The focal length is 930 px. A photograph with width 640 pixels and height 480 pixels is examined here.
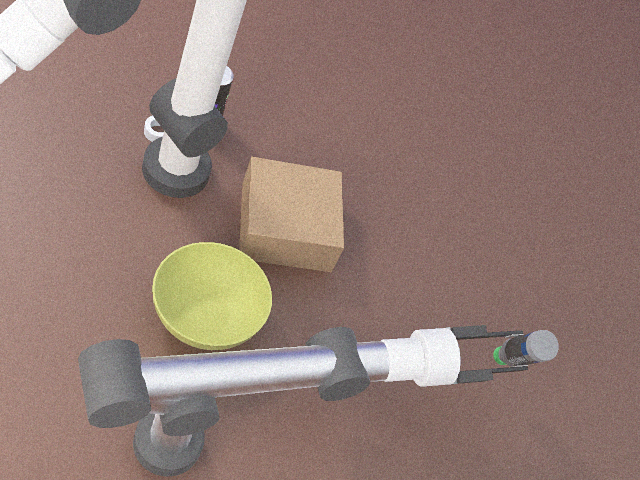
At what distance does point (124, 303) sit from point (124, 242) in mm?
115

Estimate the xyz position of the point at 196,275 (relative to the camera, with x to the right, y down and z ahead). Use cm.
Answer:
(-19.9, 5.7, 149.8)

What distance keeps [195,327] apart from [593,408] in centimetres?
68.8

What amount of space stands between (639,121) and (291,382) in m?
1.180

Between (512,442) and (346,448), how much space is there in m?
0.284

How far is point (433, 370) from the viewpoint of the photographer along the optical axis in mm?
1345

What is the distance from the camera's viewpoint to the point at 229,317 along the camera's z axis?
4.871 ft

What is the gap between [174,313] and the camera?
145.8 centimetres

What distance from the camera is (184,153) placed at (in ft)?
4.901

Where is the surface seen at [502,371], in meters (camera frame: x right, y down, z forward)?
(0.275, 0.198, 1.402)

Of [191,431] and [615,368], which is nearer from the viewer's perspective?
[191,431]

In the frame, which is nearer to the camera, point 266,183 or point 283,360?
point 283,360

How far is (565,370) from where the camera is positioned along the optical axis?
5.285ft

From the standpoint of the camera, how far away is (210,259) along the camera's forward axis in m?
1.497

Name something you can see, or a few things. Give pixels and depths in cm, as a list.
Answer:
- bottle (527,349): 137.3 cm
- box (292,215): 154.4 cm

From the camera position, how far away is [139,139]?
64.80 inches

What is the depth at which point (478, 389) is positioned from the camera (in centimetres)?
154.0
